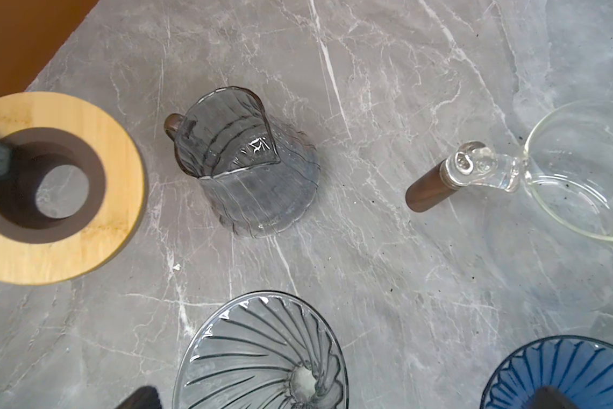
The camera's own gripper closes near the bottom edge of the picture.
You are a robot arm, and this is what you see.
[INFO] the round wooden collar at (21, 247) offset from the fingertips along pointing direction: 10.4 centimetres
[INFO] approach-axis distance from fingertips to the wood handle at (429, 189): 15.8 centimetres
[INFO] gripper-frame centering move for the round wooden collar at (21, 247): 17.6 centimetres to the left and 2.3 centimetres down
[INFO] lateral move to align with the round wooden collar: 17.6 centimetres to the left
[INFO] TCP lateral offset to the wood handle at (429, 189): 5.5 centimetres to the right
